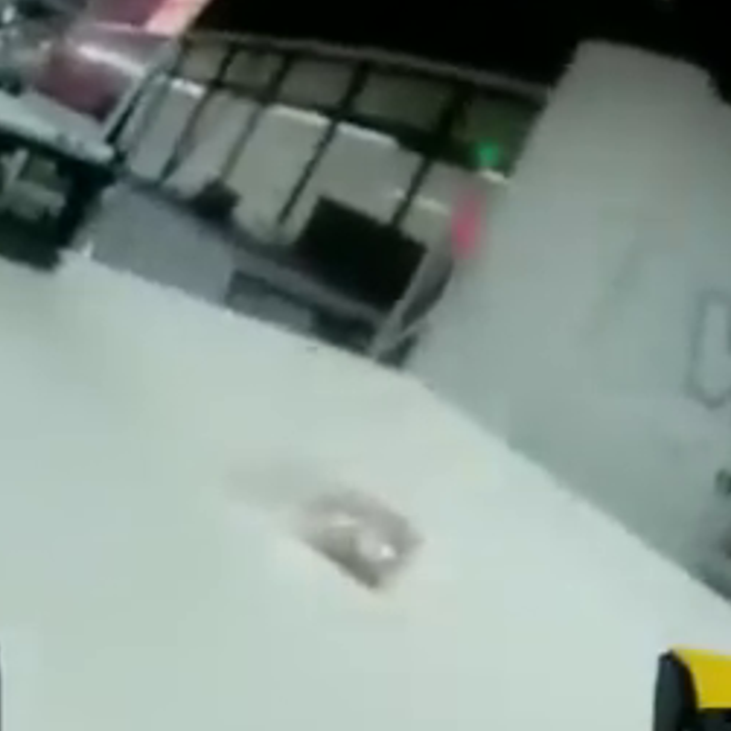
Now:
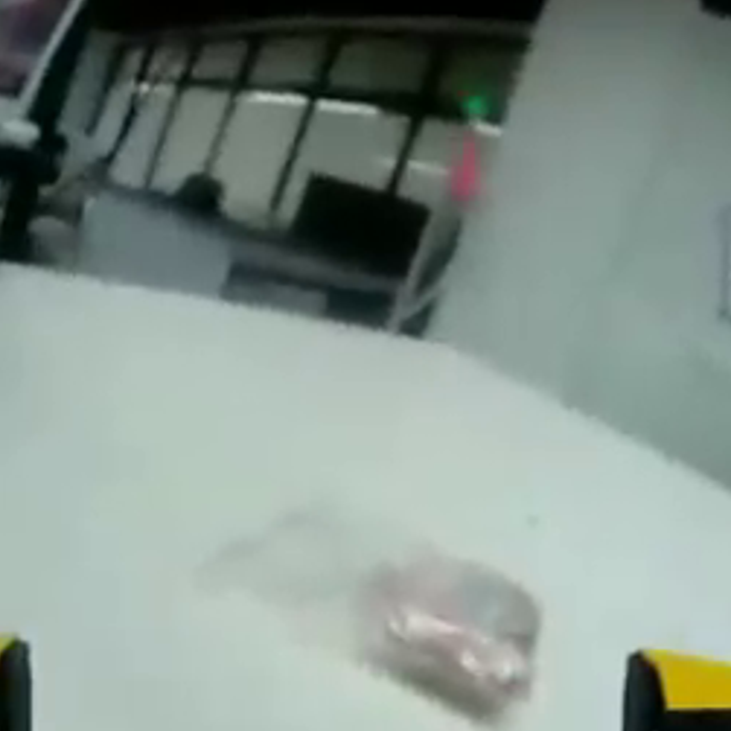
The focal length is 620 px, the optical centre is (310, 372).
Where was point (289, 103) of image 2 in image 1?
[312, 123]
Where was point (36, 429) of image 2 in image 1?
[109, 377]
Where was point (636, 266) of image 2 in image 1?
[610, 331]
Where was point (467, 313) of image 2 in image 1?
[448, 353]
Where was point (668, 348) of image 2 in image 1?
[628, 412]
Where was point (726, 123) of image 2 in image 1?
[718, 210]
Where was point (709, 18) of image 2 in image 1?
[716, 107]
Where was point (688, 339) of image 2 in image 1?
[649, 406]
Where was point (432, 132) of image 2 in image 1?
[440, 173]
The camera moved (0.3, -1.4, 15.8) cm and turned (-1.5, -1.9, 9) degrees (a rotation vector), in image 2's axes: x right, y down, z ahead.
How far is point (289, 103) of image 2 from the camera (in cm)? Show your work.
In image 1: (312, 123)
Lens distortion: too large to triangulate
Depth ≈ 410.7 cm
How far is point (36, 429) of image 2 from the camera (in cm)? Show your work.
In image 1: (109, 377)
Lens distortion: too large to triangulate
Depth ≈ 27.7 cm
